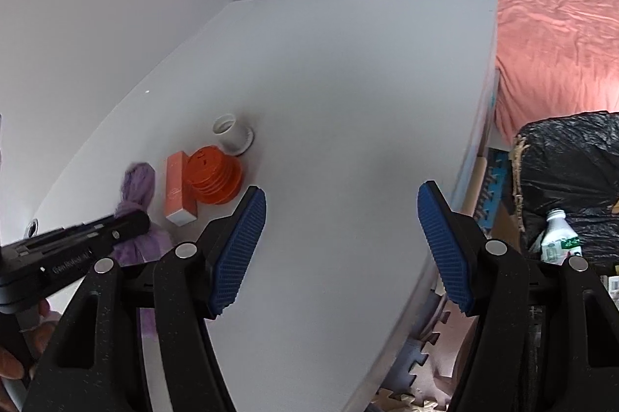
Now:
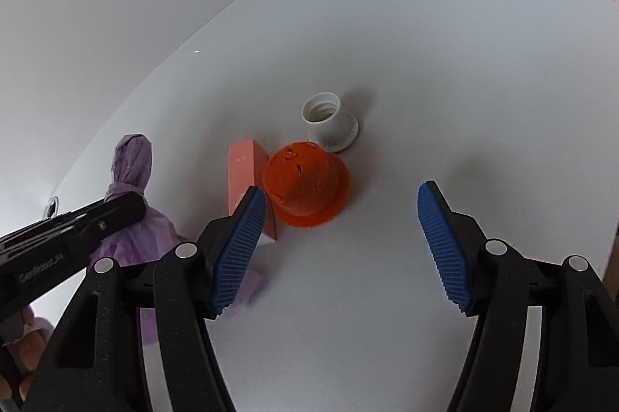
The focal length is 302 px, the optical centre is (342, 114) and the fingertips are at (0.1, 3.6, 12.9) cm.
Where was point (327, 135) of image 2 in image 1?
[227, 142]
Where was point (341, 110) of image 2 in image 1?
[237, 124]
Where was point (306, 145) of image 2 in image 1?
[208, 147]
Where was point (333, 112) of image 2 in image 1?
[230, 125]
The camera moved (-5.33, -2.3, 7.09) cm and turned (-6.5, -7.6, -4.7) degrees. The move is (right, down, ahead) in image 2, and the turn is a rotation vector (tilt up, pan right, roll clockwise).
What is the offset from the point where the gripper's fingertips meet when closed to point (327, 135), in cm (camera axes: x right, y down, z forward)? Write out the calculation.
Same point in image 1: (227, 142)
Lens distortion: too large to triangulate
Depth ≈ 17.6 cm
Right of the camera = (x − centre x) × depth ÷ focal length = (327 − 342) × 17.6 ÷ 302 = -0.9 cm
Down from the camera = (y − centre y) × depth ÷ focal length = (135 − 114) × 17.6 ÷ 302 = 1.2 cm
From the fingertips = (right, down, depth) − fingertips = (-0.9, 1.2, 17.6) − (0.1, 3.6, 12.9) = (-1.0, -2.4, 4.7) cm
Between the fingers? no
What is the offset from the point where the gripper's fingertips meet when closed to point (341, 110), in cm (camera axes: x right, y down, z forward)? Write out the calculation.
Same point in image 1: (237, 124)
Lens distortion: too large to triangulate
Depth ≈ 17.4 cm
Right of the camera = (x − centre x) × depth ÷ focal length = (341 − 342) × 17.4 ÷ 302 = -0.1 cm
Down from the camera = (y − centre y) × depth ÷ focal length = (110 − 114) × 17.4 ÷ 302 = -0.2 cm
From the fingertips = (right, down, depth) − fingertips = (-0.1, -0.2, 17.4) − (0.1, 3.6, 12.9) = (-0.2, -3.8, 4.5) cm
Between the fingers? no
